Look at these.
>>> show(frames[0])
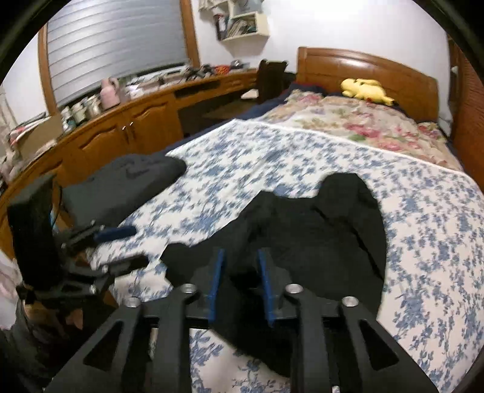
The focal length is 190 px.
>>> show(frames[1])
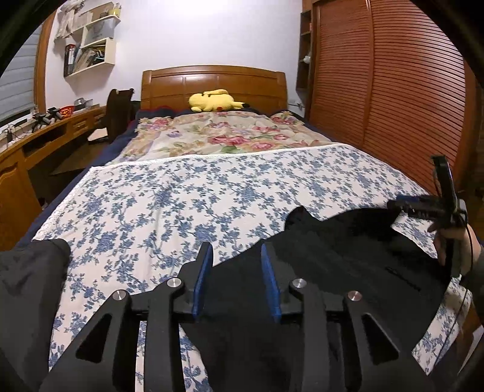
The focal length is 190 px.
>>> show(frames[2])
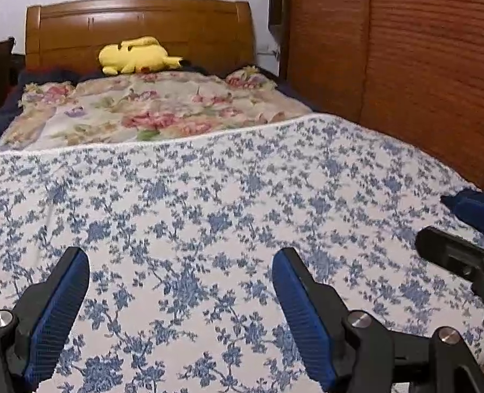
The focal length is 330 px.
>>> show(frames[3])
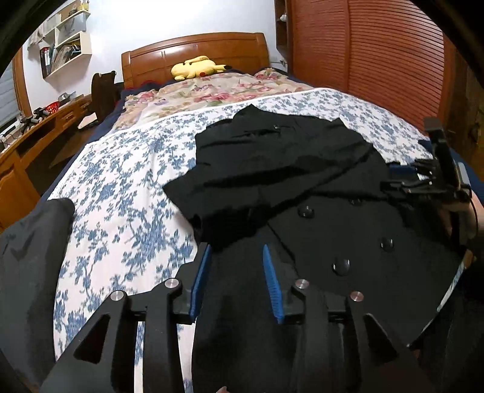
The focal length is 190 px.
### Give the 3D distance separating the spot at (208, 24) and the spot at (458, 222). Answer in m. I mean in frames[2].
around 1.88 m

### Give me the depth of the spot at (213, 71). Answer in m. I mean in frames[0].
around 1.51 m

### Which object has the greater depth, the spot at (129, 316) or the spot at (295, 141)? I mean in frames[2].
the spot at (295, 141)

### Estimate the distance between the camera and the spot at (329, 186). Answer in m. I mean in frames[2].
around 0.78 m

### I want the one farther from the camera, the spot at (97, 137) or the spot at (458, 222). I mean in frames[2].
the spot at (97, 137)

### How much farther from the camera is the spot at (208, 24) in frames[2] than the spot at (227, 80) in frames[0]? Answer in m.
0.46 m

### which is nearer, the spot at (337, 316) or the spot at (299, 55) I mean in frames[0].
the spot at (337, 316)

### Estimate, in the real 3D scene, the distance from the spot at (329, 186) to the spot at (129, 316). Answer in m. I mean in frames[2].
around 0.55 m

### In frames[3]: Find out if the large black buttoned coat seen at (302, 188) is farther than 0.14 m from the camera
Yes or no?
yes

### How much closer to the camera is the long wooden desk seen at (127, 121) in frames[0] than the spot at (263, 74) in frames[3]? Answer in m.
0.49 m

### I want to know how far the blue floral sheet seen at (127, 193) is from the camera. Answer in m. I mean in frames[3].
around 0.33 m

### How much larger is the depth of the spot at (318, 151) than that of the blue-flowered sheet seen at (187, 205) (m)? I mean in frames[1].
around 0.35 m

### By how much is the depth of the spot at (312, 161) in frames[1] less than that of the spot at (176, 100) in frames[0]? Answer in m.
0.43 m

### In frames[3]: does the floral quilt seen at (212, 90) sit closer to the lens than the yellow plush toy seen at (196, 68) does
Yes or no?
yes

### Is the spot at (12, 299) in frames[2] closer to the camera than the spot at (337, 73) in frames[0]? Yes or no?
yes

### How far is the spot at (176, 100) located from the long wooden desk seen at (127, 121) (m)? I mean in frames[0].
around 0.40 m

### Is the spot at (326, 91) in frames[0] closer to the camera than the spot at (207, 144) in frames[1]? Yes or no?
no

